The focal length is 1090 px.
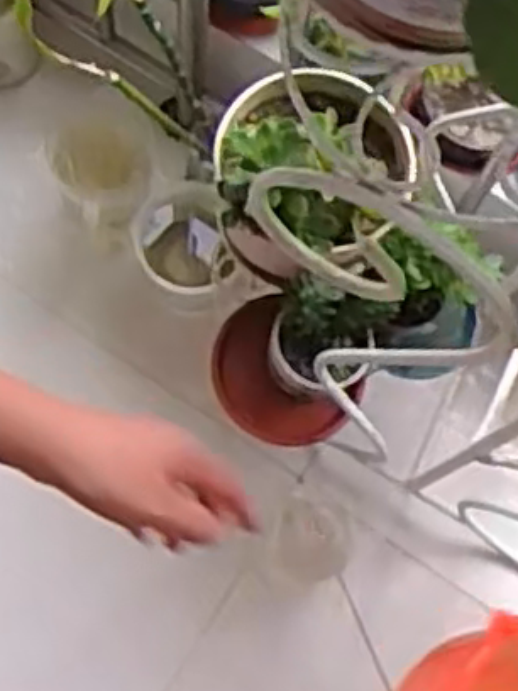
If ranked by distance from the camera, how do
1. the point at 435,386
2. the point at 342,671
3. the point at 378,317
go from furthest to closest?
the point at 435,386 > the point at 342,671 > the point at 378,317

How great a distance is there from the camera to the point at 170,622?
1.410 meters

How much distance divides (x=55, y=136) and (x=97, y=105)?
101 millimetres

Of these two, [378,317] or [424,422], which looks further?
[424,422]

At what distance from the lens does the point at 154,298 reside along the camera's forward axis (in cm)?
149.5

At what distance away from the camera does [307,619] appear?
1.387m

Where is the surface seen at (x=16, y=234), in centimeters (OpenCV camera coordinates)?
(-35.5, -16.2, 157.3)

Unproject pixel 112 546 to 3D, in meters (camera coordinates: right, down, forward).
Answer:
(-0.189, 0.255, 1.435)

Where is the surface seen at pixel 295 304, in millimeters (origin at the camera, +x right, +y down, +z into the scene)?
(38, -44, 1140)

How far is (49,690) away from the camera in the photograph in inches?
54.36

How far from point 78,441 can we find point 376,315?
2.205ft

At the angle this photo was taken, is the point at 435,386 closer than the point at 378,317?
No

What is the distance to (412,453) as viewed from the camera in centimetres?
153.5

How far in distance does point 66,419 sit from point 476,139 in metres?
0.922

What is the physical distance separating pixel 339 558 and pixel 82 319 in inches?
22.04

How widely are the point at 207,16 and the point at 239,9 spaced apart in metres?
0.042

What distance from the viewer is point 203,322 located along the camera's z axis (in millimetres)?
1468

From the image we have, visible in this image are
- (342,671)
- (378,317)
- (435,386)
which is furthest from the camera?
(435,386)

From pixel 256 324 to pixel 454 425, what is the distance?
40.6cm

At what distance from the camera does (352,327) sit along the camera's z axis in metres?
1.170

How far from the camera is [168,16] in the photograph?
141.2cm

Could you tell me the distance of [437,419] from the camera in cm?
152.0
